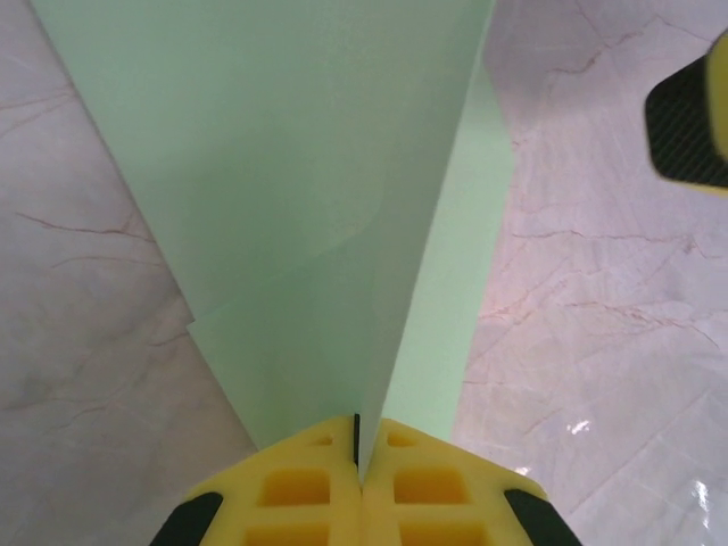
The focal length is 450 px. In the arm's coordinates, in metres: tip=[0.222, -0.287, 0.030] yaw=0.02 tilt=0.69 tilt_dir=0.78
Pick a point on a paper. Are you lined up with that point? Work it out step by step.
Paper: pixel (317, 206)
Where the gripper would land if lowered vertically: (330, 424)
Gap right in the image ≈ -0.003 m
Gap up in the image ≈ 0.051 m
Image right, in the arm's axes = (cos(yaw), sin(yaw)) = (cos(0.02), sin(0.02)) = (1.000, 0.020)
Image up, in the arm's axes = (-sin(yaw), cos(yaw)) = (-0.020, 1.000)
Move = gap right × image right + gap up × image up = -0.003 × (1.000, 0.020) + 0.051 × (-0.020, 1.000) = (-0.004, 0.051) m
Target = tip + move = (0.222, -0.287) + (-0.004, 0.051) = (0.218, -0.236) m
Length of the move = √((-0.004)² + 0.051²) = 0.051 m
Lined up (within 0.02 m)? 0.051 ≥ 0.02, so no
